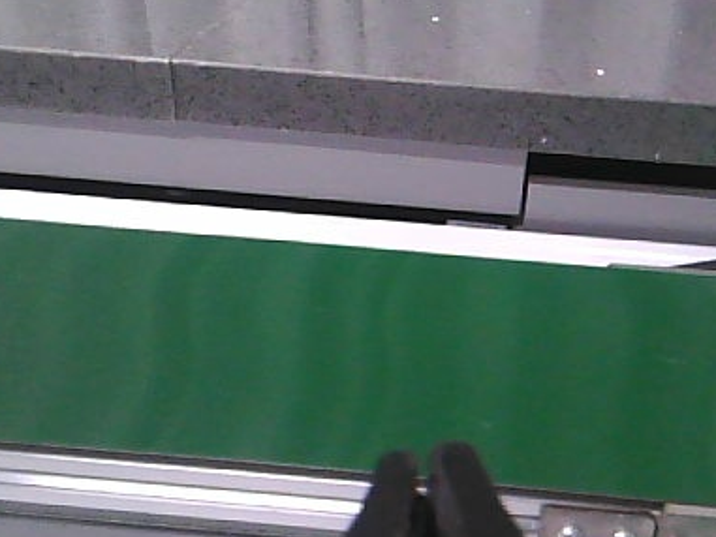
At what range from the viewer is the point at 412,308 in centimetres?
36.8

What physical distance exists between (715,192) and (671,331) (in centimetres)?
24.8

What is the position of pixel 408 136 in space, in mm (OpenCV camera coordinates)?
(31, -81, 565)

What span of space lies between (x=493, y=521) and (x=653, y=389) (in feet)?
0.818

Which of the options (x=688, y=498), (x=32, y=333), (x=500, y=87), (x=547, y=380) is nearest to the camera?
(x=688, y=498)

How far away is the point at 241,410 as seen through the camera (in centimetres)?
31.0

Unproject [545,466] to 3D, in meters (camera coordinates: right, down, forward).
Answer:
(0.059, 0.062, 0.287)

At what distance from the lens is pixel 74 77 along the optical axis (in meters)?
0.576

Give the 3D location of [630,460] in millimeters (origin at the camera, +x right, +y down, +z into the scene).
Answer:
(86, 61, 289)

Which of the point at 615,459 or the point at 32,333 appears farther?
the point at 32,333

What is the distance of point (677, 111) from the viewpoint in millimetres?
535

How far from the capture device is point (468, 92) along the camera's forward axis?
547 millimetres

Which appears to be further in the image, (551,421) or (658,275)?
(658,275)

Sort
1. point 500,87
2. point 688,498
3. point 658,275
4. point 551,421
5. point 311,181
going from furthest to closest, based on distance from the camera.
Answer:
point 311,181, point 500,87, point 658,275, point 551,421, point 688,498

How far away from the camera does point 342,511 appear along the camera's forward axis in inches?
11.24

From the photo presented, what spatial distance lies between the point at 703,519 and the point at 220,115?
1.299 ft

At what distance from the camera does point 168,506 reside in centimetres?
29.3

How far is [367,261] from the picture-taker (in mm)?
401

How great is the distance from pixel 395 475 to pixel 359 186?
0.498 m

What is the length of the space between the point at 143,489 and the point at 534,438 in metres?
0.124

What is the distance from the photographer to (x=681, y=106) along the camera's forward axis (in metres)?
0.533

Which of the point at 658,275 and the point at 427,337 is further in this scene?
the point at 658,275

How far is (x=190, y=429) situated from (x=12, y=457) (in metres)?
0.053
